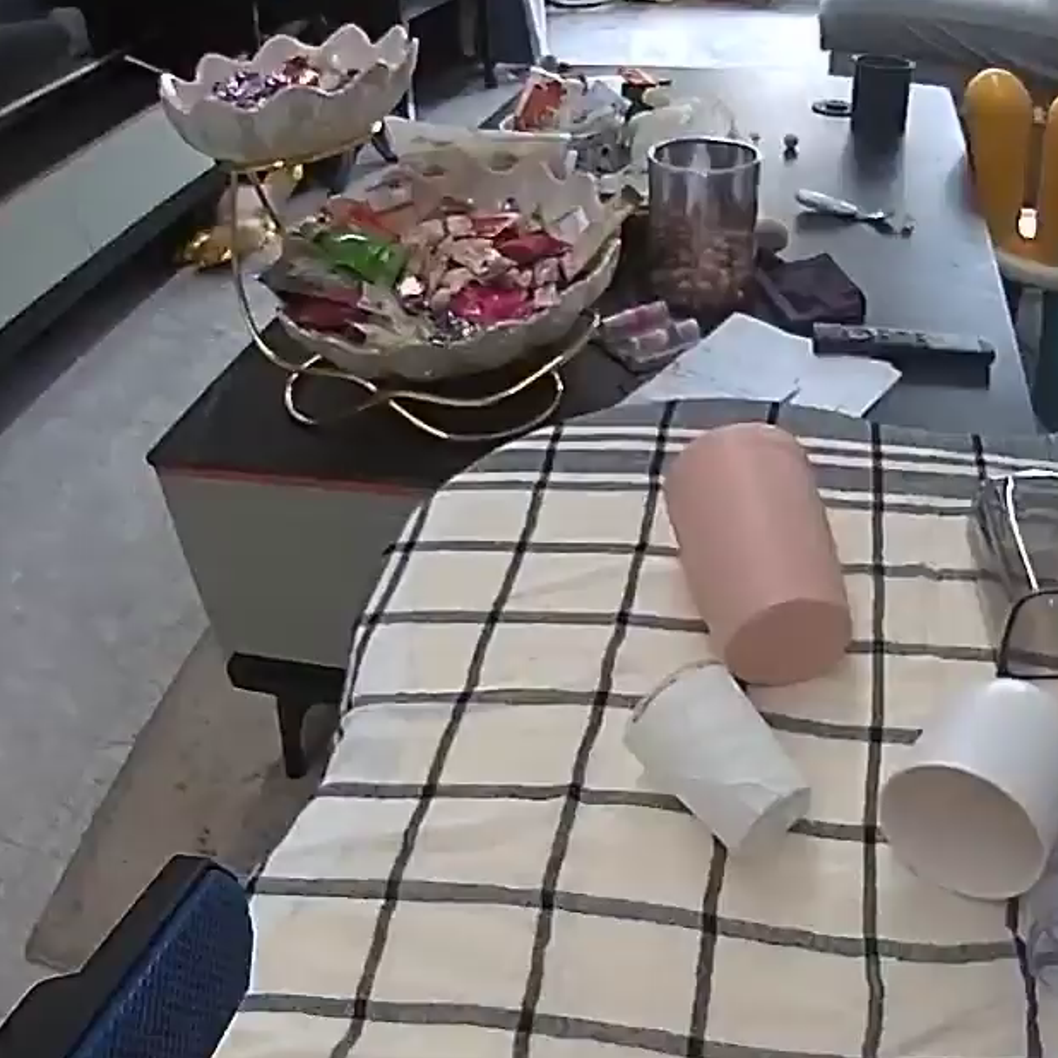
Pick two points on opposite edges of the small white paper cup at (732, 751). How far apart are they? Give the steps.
Real size ≈ 4.5 cm
Edge pixels: (672, 797), (766, 726)
Size in the image = sqrt((766 - 672)^2 + (797 - 726)^2) = 118 px
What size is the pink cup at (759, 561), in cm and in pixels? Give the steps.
Real size ≈ 12.3 cm
Edge pixels: (722, 426), (793, 684)
Size in the image = sqrt((793 - 722)^2 + (684 - 426)^2) = 268 px
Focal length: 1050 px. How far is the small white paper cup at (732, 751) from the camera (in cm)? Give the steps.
Depth = focal length * real size / size in the image = 1050 * 4.5 / 118 = 40.0 cm
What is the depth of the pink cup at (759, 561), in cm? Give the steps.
Depth = focal length * real size / size in the image = 1050 * 12.3 / 268 = 48.2 cm
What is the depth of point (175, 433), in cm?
78.3
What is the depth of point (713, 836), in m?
0.41
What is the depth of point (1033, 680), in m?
0.47
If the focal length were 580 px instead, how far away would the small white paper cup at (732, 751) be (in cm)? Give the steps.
Depth = focal length * real size / size in the image = 580 * 4.5 / 118 = 22.1 cm
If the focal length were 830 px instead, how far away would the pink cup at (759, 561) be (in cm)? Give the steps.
Depth = focal length * real size / size in the image = 830 * 12.3 / 268 = 38.1 cm
